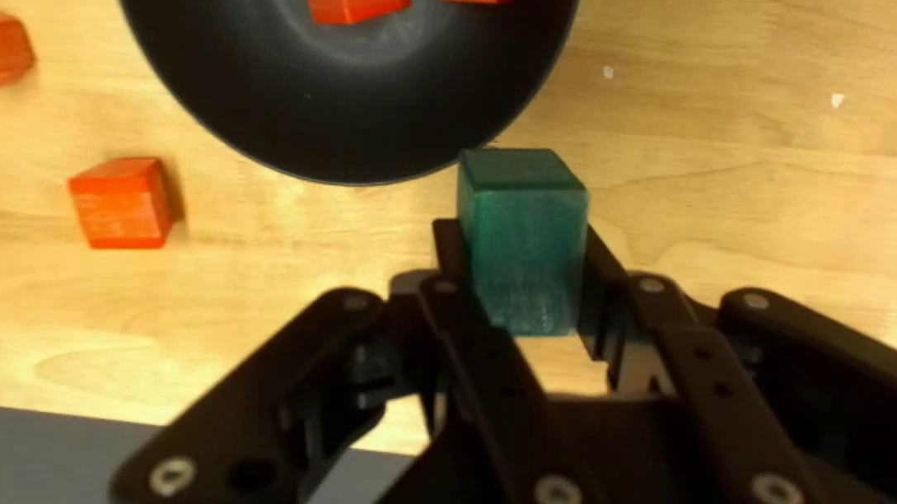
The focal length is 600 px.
- How long is the teal block at 525,245 in actual size?
- 5.0 cm
- What distance separates the black bowl at 352,114 from the camera?
- 28.3 cm
- What gripper opening do I need for the teal block at 525,245?
- 2.9 cm
